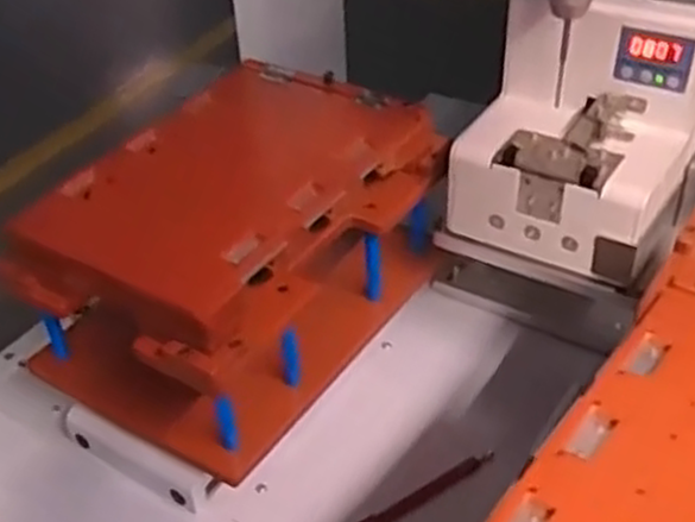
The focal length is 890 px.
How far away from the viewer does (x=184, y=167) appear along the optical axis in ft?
1.991

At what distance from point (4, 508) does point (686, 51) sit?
1.813ft

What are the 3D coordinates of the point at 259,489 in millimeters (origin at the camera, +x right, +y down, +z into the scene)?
(-59, 152, 578)

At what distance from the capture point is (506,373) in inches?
25.90

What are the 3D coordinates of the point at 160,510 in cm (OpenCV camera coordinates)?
(-12.5, 16.6, 57.2)

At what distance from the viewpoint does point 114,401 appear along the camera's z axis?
58.8cm

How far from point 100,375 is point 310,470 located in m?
0.158

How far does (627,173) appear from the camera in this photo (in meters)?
0.548

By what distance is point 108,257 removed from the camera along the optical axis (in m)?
0.558

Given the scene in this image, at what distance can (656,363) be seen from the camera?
421 mm

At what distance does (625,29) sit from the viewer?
55.8cm

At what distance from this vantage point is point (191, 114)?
612 mm

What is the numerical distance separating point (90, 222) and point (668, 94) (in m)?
0.365

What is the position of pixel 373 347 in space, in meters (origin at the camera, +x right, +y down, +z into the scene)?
(0.018, 0.067, 0.672)

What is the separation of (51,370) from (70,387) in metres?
0.020

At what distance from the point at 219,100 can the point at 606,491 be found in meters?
0.392

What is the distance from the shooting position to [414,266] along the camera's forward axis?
66.9 centimetres
